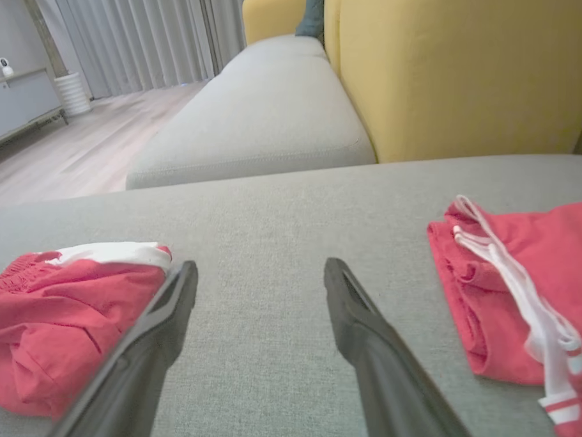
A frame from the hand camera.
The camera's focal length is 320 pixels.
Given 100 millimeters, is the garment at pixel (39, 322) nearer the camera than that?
No.
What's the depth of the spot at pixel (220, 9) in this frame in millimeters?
3287 millimeters.
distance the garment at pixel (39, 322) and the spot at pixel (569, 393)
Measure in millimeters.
355 millimeters.
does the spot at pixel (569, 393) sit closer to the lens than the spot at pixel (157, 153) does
Yes.
